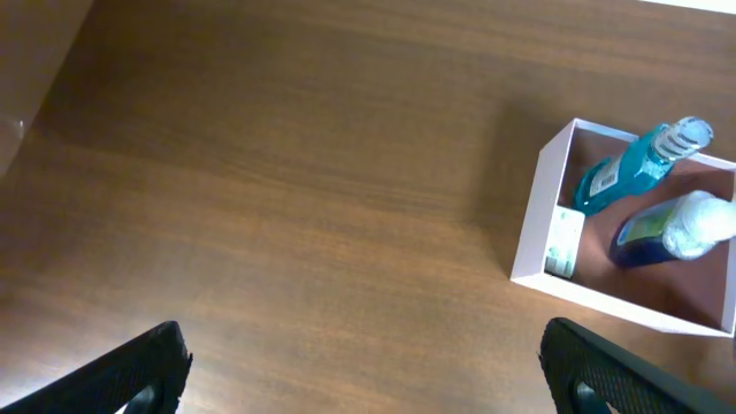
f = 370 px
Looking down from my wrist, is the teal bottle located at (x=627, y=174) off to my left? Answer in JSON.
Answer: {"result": false}
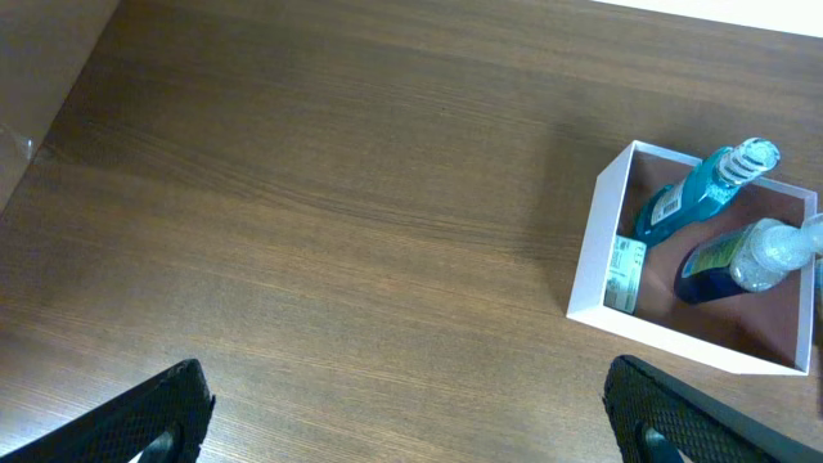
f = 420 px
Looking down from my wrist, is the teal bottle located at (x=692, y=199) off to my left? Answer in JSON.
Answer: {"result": false}
